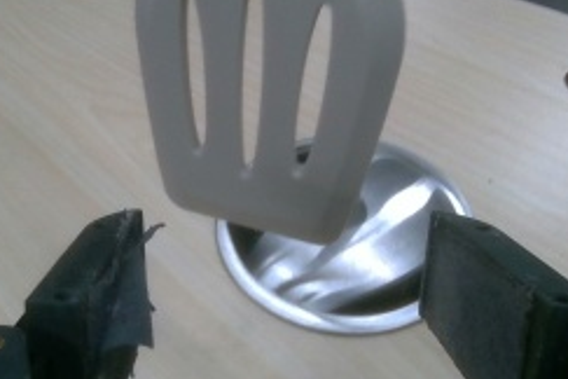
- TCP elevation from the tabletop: 0.15 m
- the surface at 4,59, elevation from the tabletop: 0.00 m
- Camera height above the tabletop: 0.24 m
